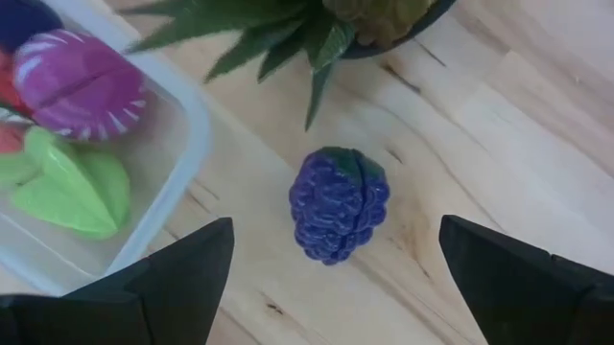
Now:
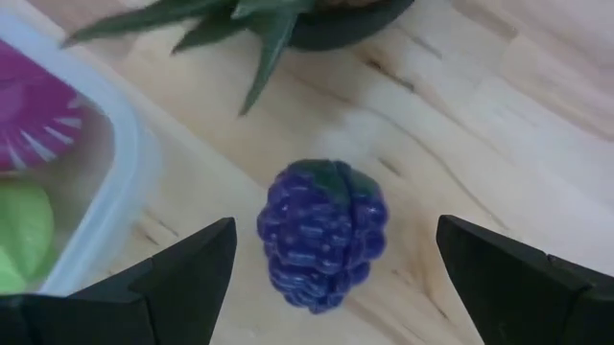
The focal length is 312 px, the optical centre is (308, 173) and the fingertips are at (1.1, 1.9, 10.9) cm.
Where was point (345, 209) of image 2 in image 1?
[358, 187]
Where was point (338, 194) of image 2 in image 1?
[353, 176]
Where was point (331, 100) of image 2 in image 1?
[349, 95]
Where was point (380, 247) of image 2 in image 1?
[381, 218]
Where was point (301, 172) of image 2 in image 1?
[326, 157]
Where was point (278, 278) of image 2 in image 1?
[303, 236]
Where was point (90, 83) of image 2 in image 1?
[173, 83]
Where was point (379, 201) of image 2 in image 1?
[383, 183]
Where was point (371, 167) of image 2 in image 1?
[380, 154]
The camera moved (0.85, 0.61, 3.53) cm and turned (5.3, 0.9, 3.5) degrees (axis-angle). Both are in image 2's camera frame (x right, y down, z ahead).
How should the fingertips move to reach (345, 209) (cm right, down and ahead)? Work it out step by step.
Same point in image 1: (358, 187)
Lens distortion: small
With the camera's turn undone = (358, 187) rotated by (-5.3, -0.9, -3.5) degrees = (355, 213)
Disparity in x = 355 - 345 = 10 px
Pixels from centre = 355 - 308 = 47 px
Depth = (focal length * move right - pixels from centre * move ahead) / disparity = (312 * 0.85 - 47 * 3.53) / 10 = (265.2 - 165.91) / 10 = 99.29 / 10 = 9.9 cm
Right of the camera = (x - centre x) * depth / focal length = (345 - 308) * 9.9 / 312 = 1.2 cm
Down from the camera = (y - centre y) * depth / focal length = (209 - 173) * 9.9 / 312 = 1.1 cm
Offset = (right, down, depth) - fingertips = (1.2, 1.1, 9.9) - (1.1, 1.9, 10.9) = (0.1, -0.8, -1.0) cm
Would closing now pinch that exact spot? maybe
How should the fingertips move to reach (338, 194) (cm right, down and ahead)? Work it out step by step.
Same point in image 1: (353, 176)
Lens distortion: small
With the camera's turn undone = (353, 176) rotated by (-5.3, -0.9, -3.5) degrees = (349, 202)
Disparity in x = 349 - 338 = 11 px
Pixels from centre = 349 - 308 = 41 px
Depth = (focal length * move right - pixels from centre * move ahead) / disparity = (312 * 0.85 - 41 * 3.53) / 11 = (265.2 - 144.73) / 11 = 120.47 / 11 = 11.0 cm
Right of the camera = (x - centre x) * depth / focal length = (338 - 308) * 11.0 / 312 = 1.1 cm
Down from the camera = (y - centre y) * depth / focal length = (194 - 173) * 11.0 / 312 = 0.7 cm
Offset = (right, down, depth) - fingertips = (1.1, 0.7, 11.0) - (1.1, 1.9, 10.9) = (0.0, -1.2, 0.1) cm
Would closing now pinch that exact spot? maybe
